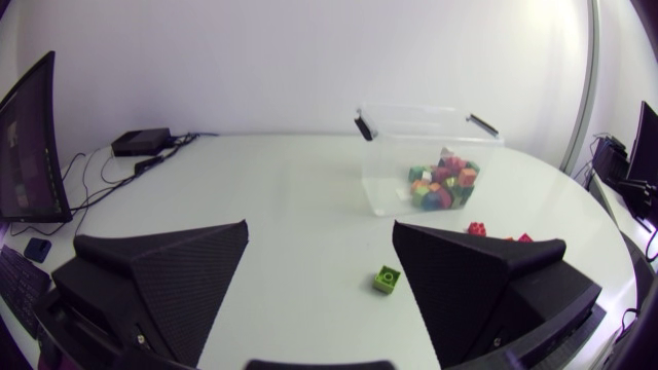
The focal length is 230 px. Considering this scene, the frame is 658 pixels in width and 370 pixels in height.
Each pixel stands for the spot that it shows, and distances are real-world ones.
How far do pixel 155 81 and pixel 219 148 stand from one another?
38.0cm

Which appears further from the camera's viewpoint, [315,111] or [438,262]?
[315,111]

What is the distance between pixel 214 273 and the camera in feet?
0.232

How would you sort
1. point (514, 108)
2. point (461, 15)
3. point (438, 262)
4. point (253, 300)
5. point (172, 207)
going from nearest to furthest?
point (438, 262) < point (253, 300) < point (172, 207) < point (461, 15) < point (514, 108)

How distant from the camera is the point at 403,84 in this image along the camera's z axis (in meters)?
0.690

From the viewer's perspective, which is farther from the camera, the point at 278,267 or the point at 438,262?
the point at 278,267

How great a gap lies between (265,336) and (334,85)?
2.198ft

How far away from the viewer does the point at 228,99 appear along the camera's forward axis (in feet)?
2.330

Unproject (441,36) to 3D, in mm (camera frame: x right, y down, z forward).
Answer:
(397, -426, 594)

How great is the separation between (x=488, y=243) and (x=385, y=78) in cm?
71.6

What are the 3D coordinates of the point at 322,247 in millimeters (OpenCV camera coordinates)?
(5, 133, 375)

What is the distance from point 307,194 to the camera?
0.498 m

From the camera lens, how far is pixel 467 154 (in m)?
0.359

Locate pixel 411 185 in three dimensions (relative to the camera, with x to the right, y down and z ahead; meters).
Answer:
(0.167, 0.032, 0.397)

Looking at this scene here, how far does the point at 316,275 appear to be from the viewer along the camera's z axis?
32.4cm

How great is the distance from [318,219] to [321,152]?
27.5 cm

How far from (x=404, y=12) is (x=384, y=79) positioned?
234mm

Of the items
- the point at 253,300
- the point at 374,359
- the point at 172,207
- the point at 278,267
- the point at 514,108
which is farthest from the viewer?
the point at 514,108

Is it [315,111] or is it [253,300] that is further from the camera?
[315,111]

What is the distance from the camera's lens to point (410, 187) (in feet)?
1.311

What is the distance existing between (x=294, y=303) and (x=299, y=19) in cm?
69.4

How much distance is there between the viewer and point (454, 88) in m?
0.687

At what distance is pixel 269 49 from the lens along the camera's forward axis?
0.632m
